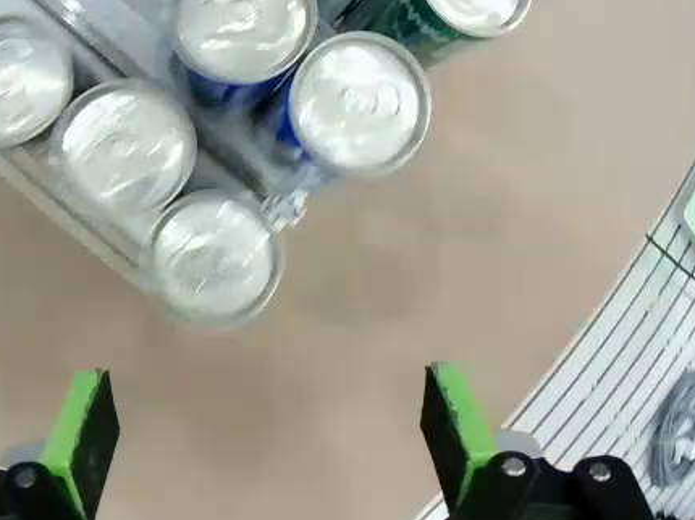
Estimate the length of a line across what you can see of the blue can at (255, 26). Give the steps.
Actual size ≈ 5.0 cm
Endpoints: (173, 26), (315, 26)
Size in the image = 315 − 173 = 142 px
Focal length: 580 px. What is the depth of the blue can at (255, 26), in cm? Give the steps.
Depth = focal length × actual size / size in the image = 580 × 5.0 / 142 = 20.4 cm
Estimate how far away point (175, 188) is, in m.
0.215
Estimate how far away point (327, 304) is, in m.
0.350
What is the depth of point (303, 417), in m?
0.352
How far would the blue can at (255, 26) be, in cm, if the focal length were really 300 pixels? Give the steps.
Depth = focal length × actual size / size in the image = 300 × 5.0 / 142 = 10.6 cm
